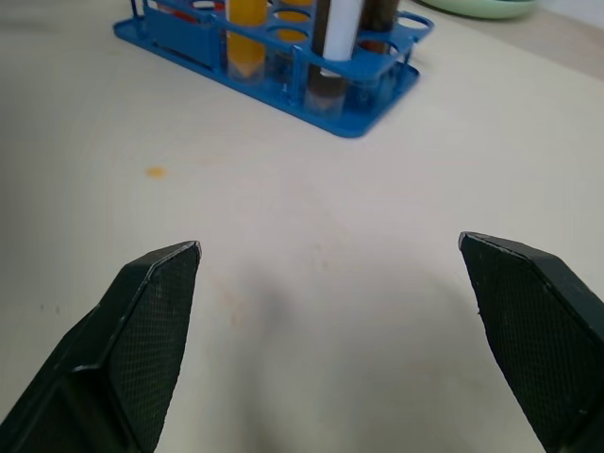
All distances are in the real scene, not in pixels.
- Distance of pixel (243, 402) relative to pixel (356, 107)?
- 21.9cm
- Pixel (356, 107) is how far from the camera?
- 27.6cm
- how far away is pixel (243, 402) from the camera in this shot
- 12.8cm
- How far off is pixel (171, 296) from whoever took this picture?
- 8.0cm
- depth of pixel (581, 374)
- 6.0cm
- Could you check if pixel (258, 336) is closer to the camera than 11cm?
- no
